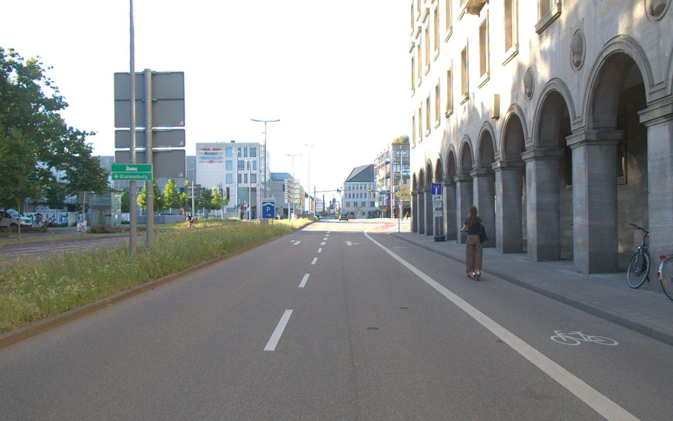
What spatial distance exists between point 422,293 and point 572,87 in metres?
6.96

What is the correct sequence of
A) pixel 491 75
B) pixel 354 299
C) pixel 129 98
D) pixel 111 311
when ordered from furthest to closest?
pixel 491 75, pixel 129 98, pixel 354 299, pixel 111 311

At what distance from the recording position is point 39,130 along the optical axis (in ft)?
160

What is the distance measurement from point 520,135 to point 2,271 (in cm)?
1644

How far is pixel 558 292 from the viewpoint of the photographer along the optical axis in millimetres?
11251

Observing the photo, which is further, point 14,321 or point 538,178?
point 538,178

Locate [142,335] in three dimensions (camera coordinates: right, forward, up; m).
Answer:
(-2.44, 7.50, -1.49)

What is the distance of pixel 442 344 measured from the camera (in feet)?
23.2

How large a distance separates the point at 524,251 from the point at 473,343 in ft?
48.7

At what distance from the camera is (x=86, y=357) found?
248 inches

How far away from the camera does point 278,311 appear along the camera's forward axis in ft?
30.7

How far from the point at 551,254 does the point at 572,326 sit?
9.68 meters

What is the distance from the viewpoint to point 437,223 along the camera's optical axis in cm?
3584

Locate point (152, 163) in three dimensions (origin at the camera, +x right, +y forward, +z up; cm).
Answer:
(-468, 1522, 114)

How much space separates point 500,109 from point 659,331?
1457 centimetres

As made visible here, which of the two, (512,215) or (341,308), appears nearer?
(341,308)

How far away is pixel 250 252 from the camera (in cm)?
2324

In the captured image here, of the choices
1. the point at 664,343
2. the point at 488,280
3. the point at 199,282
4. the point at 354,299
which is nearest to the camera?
the point at 664,343

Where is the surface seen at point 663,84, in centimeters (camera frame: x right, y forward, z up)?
(590, 1060, 217)

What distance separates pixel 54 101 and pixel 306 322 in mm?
49451

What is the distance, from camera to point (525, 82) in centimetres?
1782

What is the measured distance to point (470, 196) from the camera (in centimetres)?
2843

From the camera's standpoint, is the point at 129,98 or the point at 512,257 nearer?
the point at 129,98
